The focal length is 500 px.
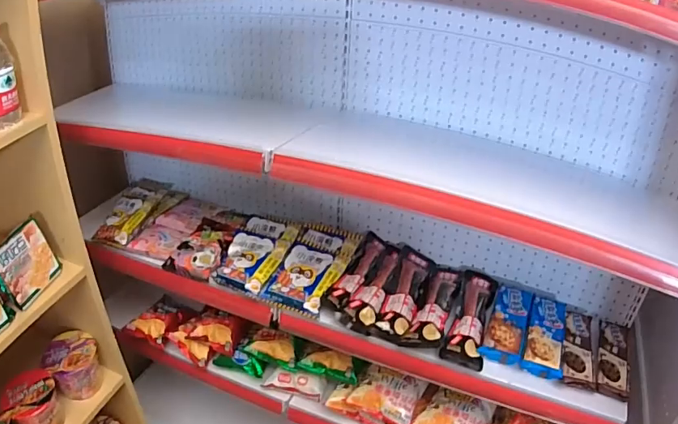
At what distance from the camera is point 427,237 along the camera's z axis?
112.6 cm

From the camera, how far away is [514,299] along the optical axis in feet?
3.214

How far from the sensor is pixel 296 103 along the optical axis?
1.116 metres

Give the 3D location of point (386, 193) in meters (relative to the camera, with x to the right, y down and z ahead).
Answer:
(0.070, -0.028, 0.739)

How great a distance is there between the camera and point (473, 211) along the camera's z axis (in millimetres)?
684

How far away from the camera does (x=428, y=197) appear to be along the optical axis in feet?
2.310

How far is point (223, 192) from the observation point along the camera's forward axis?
1348 mm

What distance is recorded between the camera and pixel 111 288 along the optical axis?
5.478ft

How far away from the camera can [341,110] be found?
1085mm

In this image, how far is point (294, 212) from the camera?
125.2 centimetres
